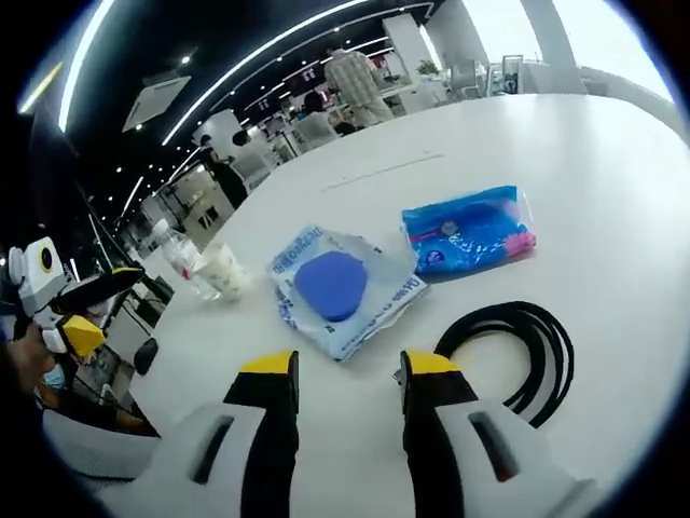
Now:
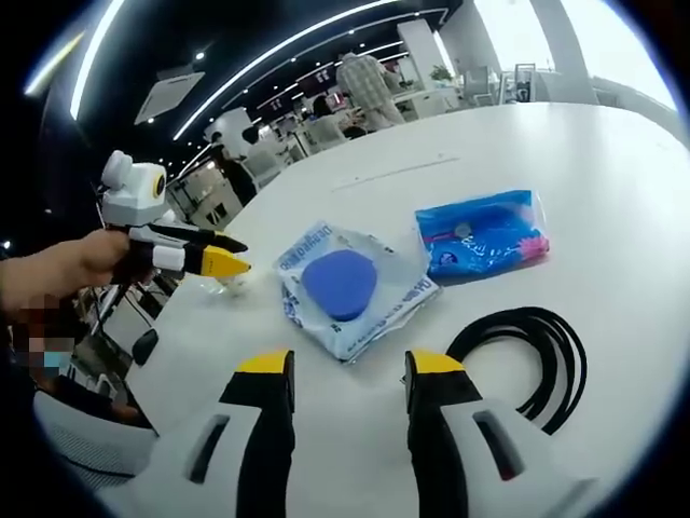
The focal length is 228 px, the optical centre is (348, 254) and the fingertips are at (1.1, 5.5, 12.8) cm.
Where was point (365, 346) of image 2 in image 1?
[357, 345]
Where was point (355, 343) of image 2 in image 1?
[348, 343]
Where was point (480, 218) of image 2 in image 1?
[466, 216]
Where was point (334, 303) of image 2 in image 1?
[327, 305]
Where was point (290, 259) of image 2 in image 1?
[283, 262]
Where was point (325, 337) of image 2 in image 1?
[319, 337]
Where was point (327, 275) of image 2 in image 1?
[318, 277]
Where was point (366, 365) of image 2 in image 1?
[359, 363]
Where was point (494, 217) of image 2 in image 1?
[480, 214]
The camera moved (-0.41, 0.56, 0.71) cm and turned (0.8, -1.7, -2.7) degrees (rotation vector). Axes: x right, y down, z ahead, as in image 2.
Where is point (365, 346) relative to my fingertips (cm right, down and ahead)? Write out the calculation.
In image 1: (357, 345)
Lens distortion: small
Without the rotation = (357, 345) rotated by (-0.8, 1.7, 2.7) degrees = (359, 349)
Shift in x = 359 - 365 = -6 px, too small to triangulate
Depth by eye ≈ 16.0 cm
Right of the camera ≈ 1.3 cm
Down from the camera ≈ 6.8 cm
From the fingertips = (right, down, depth) - fingertips = (1.3, 6.8, 16.0) - (1.1, 5.5, 12.8) = (0.2, 1.3, 3.2) cm
If I closed now, would that point be between the fingertips? no
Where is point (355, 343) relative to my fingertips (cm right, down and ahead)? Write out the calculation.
In image 1: (348, 343)
Lens distortion: small
Without the rotation = (348, 343) rotated by (-0.8, 1.7, 2.7) degrees = (350, 347)
Shift in x = 350 - 355 = -5 px, too small to triangulate
Depth by eye ≈ 17.6 cm
Right of the camera ≈ 0.6 cm
Down from the camera ≈ 7.2 cm
From the fingertips = (right, down, depth) - fingertips = (0.6, 7.2, 17.6) - (1.1, 5.5, 12.8) = (-0.5, 1.7, 4.8) cm
If I closed now, would that point be between the fingertips? no
